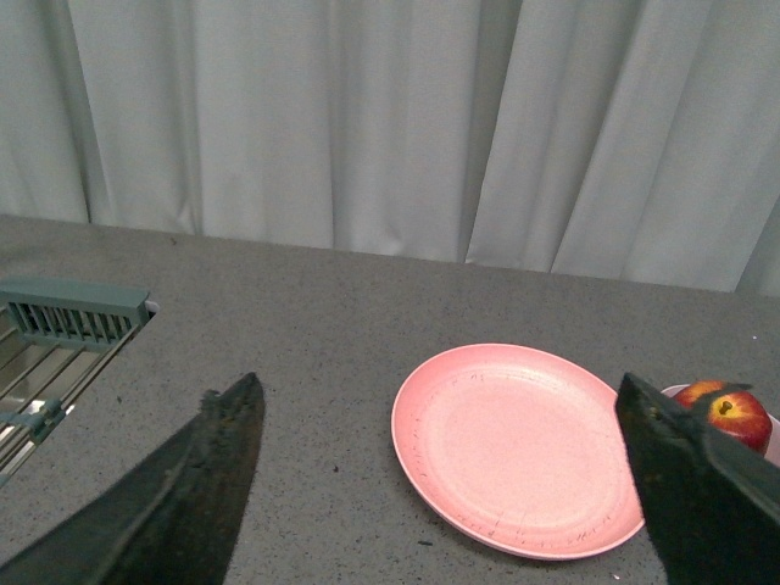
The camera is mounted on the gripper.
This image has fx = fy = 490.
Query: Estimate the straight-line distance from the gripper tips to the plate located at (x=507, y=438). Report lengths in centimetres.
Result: About 37.7 cm.
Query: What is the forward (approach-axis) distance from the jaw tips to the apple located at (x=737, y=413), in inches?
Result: About 8.6 in.
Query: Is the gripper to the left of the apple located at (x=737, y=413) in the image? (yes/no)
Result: Yes.
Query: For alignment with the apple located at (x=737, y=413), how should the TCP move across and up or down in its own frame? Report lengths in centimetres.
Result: 27.8 cm to the right, then 21.4 cm down.
